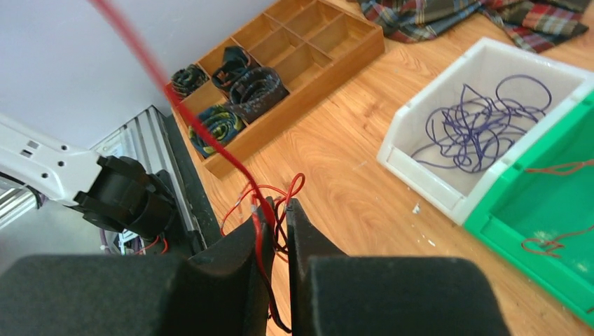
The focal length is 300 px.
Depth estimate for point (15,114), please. Roughly 55.9 cm
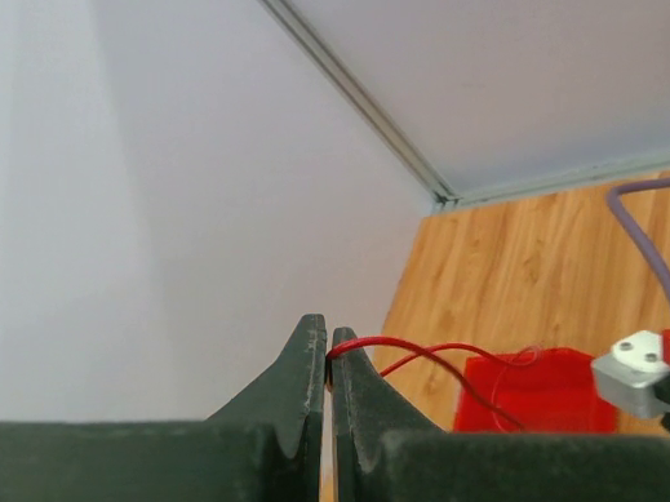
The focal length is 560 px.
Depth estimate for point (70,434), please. Roughly 3.4 cm
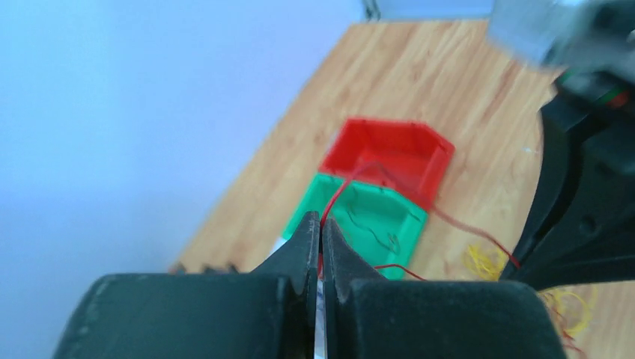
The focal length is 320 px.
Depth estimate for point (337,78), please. Roughly 77.2 cm
